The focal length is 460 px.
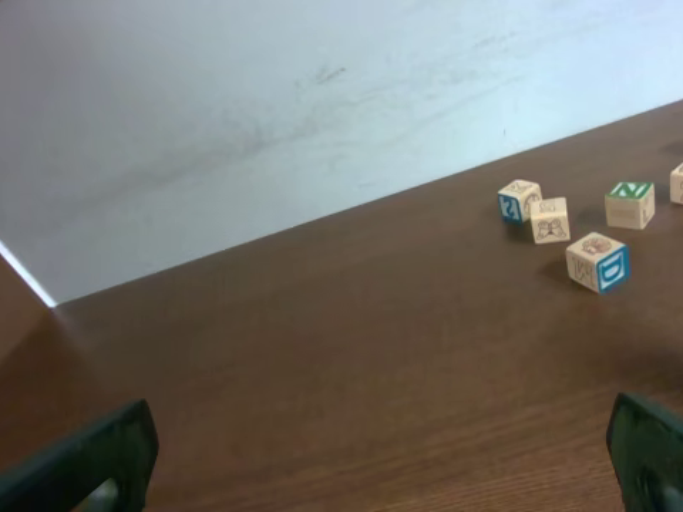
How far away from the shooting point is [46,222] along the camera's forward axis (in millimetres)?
657

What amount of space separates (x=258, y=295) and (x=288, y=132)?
0.677 feet

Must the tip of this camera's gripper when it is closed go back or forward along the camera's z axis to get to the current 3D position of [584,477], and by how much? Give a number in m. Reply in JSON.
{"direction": "forward", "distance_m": 0.131}

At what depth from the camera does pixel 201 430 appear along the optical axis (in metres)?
0.372

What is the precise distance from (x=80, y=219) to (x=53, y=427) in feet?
0.985

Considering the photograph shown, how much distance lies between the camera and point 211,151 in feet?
1.964

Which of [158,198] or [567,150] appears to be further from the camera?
[158,198]

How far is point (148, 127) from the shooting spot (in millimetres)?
586

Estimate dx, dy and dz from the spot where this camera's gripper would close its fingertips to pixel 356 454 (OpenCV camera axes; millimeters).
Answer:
(2, 93, 200)

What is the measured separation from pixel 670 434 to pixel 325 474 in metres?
0.253

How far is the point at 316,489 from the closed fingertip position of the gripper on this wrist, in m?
0.221

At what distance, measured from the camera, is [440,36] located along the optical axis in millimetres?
519

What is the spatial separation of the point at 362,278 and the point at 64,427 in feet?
1.010

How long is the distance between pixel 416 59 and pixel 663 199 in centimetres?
30.6

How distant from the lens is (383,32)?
1.703ft

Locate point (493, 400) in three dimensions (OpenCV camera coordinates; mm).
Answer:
(97, 93, 287)

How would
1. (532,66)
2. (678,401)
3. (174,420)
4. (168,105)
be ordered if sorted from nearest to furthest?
(678,401)
(174,420)
(532,66)
(168,105)

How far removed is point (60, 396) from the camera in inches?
19.66

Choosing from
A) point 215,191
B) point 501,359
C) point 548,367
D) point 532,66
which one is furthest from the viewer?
point 215,191

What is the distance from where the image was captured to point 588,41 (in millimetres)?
513

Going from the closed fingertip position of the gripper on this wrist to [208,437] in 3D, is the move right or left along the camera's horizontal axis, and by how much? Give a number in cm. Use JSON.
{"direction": "left", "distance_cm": 10.9}

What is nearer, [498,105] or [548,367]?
[548,367]

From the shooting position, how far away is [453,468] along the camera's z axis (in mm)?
259

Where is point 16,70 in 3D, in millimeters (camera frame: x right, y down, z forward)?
(-367, -211, 558)

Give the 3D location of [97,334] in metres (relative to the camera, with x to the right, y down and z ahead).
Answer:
(-0.297, 0.097, 0.593)

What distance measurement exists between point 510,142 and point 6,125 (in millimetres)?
619

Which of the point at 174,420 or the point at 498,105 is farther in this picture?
the point at 498,105
